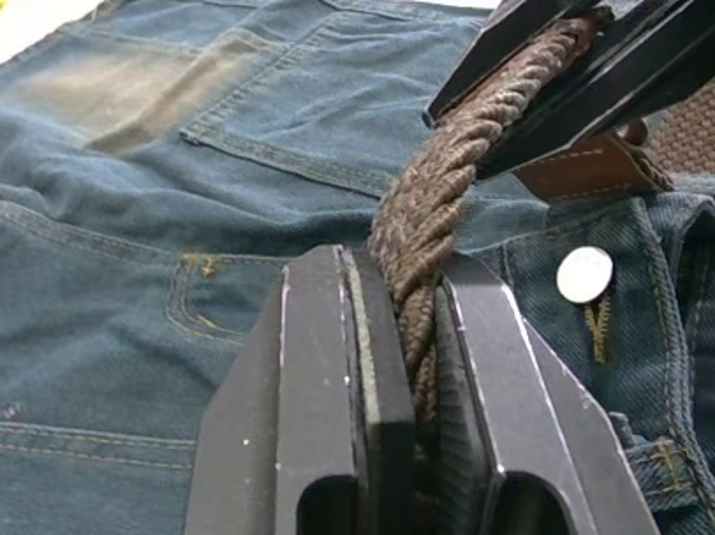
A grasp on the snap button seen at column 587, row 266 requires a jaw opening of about 0.016 m.
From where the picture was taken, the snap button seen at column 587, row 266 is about 0.209 m away.
